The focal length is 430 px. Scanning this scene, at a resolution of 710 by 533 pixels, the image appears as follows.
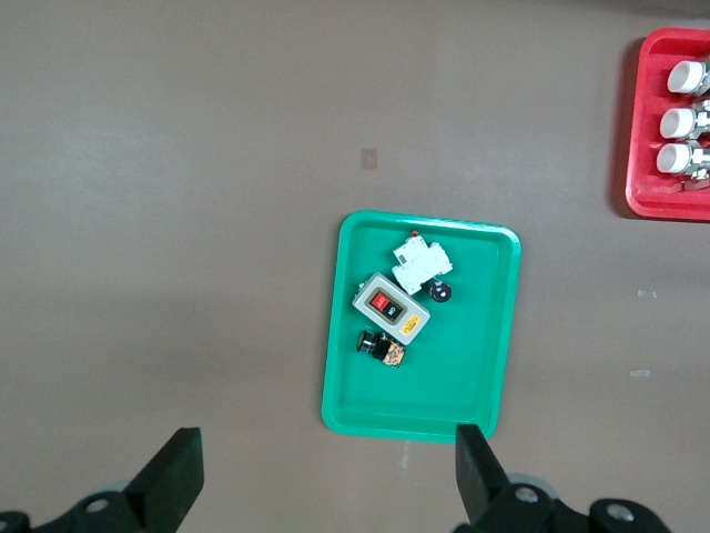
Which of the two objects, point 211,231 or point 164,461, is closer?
point 164,461

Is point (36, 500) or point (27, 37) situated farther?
point (36, 500)

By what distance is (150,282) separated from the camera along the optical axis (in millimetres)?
631

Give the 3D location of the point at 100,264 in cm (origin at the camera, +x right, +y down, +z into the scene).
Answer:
(-37.8, -1.0, 62.6)

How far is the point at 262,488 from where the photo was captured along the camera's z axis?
2.194 feet

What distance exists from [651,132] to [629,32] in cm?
14.7

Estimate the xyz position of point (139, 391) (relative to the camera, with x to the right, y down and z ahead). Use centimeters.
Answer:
(-33.2, 18.2, 64.7)

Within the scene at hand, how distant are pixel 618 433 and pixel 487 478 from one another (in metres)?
0.713

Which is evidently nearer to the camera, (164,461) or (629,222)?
(164,461)

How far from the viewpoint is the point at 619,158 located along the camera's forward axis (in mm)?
638

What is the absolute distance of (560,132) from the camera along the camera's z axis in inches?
24.83

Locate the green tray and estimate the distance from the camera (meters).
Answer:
[367,376], 0.654 meters

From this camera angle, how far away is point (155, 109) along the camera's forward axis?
0.607m

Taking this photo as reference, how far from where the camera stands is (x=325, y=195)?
627 millimetres

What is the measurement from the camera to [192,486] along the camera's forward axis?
0.142 meters

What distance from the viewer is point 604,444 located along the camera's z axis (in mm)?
683

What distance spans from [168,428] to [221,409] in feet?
0.287

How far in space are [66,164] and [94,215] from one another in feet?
0.267
